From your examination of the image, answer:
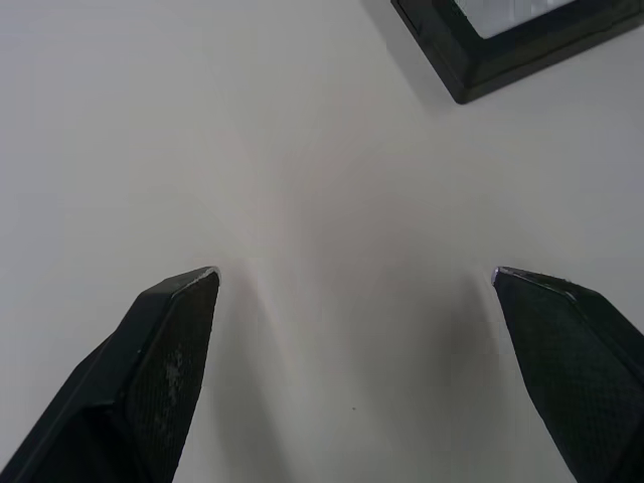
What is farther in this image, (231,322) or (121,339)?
(231,322)

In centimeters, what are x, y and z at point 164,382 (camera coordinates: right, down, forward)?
(-2.7, 2.4, 6.6)

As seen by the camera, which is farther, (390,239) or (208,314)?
(390,239)

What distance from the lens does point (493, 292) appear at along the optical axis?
4.61 inches

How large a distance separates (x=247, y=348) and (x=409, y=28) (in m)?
0.126

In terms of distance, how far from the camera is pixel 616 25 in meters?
0.128

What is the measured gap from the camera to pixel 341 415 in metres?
0.114

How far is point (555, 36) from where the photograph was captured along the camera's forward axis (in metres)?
0.119

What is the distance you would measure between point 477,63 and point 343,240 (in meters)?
0.067

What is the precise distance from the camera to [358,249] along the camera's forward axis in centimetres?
12.6

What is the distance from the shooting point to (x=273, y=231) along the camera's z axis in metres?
0.131

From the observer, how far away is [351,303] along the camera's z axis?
12.2 centimetres

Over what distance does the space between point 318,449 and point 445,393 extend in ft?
0.127

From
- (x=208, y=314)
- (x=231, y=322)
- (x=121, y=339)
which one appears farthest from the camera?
(x=231, y=322)

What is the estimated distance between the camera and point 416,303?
0.390ft

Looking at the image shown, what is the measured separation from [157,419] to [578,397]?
7.1 cm

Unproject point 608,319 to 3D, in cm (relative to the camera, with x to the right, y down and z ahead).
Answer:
(4.8, 1.3, 6.7)

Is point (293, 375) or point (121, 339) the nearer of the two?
point (121, 339)

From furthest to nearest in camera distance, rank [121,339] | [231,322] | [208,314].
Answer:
[231,322], [208,314], [121,339]

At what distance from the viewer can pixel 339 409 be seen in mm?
114

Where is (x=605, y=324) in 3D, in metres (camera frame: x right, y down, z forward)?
(0.047, 0.014, 0.066)

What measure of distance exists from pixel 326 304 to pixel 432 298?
32 mm
